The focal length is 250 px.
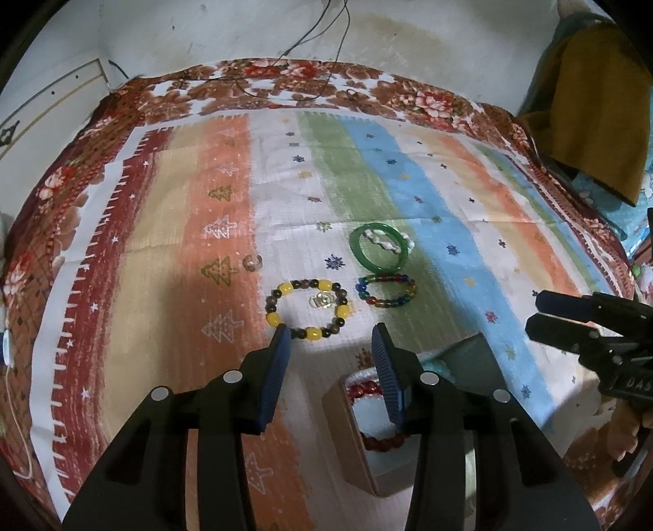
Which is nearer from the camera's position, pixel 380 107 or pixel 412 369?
pixel 412 369

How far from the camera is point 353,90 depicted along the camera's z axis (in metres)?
0.716

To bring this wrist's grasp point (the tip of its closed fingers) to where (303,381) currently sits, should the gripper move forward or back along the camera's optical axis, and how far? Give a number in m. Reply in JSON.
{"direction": "forward", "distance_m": 0.078}

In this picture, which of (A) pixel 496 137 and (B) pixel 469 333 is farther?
(A) pixel 496 137

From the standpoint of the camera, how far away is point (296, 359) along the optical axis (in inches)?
8.64

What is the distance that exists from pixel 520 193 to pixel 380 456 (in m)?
0.780

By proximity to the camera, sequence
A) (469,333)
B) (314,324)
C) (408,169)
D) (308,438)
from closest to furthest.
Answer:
(308,438), (314,324), (469,333), (408,169)

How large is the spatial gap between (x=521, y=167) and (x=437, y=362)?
1.021 m

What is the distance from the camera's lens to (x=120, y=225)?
0.876 ft

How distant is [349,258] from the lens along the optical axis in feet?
1.000

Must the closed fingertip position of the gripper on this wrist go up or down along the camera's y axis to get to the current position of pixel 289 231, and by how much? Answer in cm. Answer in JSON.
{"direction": "up", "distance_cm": 8.3}

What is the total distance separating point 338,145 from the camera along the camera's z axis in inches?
18.71

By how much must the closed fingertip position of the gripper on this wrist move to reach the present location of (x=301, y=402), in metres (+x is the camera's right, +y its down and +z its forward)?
(-0.025, 0.080, 0.065)

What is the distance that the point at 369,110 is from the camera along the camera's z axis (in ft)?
2.151

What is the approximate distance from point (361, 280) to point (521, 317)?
26.3 centimetres

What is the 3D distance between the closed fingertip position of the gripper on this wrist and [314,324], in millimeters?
118

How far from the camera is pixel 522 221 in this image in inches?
18.55

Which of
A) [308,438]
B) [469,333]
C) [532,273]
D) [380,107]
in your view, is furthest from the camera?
[380,107]

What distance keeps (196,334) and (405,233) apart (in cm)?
30.0

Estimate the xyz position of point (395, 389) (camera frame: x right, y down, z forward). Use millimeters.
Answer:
(22, 40, 76)

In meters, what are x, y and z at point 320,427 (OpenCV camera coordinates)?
(-0.009, 0.136, 0.185)

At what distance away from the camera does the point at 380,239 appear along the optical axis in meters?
0.334

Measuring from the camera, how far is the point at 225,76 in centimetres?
61.6

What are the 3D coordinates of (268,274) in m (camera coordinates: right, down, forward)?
(-0.068, 0.005, 0.270)

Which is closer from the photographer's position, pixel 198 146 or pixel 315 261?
pixel 315 261

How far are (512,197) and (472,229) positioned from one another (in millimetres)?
311

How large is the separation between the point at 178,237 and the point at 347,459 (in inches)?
11.94
